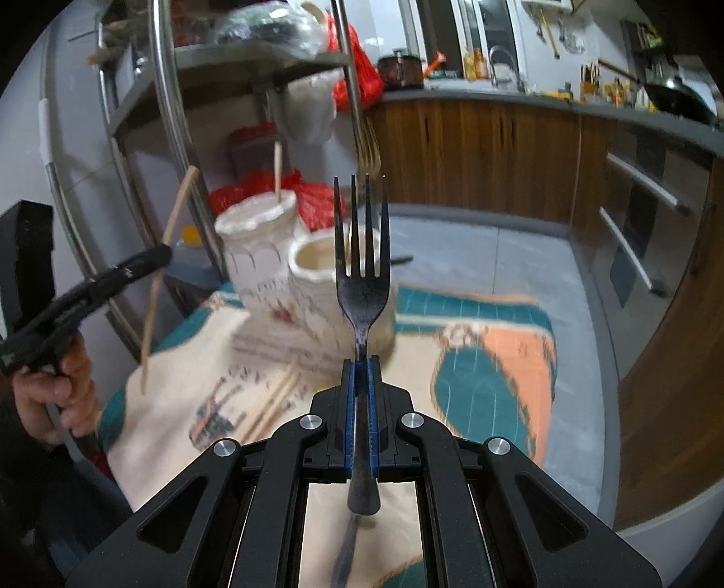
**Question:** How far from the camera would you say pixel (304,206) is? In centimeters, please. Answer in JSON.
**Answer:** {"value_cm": 59.4}

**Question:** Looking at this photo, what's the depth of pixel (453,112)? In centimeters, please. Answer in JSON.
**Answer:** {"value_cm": 115.4}

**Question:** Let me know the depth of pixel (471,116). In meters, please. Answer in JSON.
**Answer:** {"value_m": 1.125}

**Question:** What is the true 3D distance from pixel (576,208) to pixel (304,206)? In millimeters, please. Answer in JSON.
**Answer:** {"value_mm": 1373}

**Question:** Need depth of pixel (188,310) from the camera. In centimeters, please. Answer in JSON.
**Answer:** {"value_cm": 69.7}

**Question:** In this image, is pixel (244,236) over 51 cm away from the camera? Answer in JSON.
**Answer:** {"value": false}

